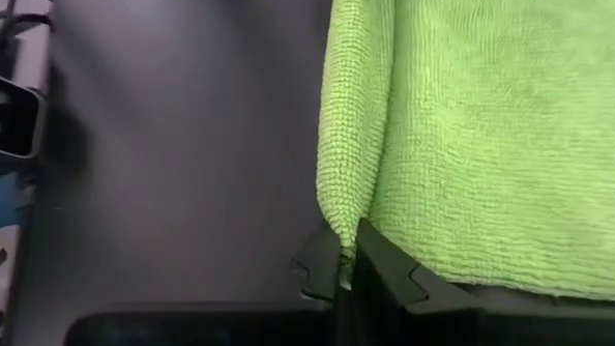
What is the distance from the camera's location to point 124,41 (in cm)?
20.4

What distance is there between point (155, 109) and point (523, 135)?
0.549 ft

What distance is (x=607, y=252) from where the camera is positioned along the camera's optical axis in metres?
0.094

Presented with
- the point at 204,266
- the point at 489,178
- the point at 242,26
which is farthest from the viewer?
the point at 242,26

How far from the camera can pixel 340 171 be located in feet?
0.345

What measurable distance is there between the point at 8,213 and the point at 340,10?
0.698 feet

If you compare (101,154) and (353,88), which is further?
(101,154)

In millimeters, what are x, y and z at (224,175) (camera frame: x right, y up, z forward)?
(-37, -1, 149)

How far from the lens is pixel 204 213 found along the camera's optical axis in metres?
0.147

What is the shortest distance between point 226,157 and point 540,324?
0.134 meters

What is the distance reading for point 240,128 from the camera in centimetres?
15.4

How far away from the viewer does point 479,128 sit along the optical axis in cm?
11.6

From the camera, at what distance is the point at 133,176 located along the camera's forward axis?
0.168m

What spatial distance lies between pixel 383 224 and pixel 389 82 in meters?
0.055

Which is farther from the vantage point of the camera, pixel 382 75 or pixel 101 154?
pixel 101 154

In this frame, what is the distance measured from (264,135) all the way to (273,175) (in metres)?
0.020

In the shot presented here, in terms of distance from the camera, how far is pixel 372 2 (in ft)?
0.415

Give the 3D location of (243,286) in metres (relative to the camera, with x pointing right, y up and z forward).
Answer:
(-0.025, -0.044, 0.130)

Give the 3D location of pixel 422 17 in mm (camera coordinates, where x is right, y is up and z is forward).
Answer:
(46, 62, 132)

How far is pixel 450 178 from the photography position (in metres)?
0.111

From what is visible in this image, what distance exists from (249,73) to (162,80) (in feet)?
0.177

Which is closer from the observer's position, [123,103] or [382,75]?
[382,75]

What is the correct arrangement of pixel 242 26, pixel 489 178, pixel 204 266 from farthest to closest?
pixel 242 26, pixel 204 266, pixel 489 178
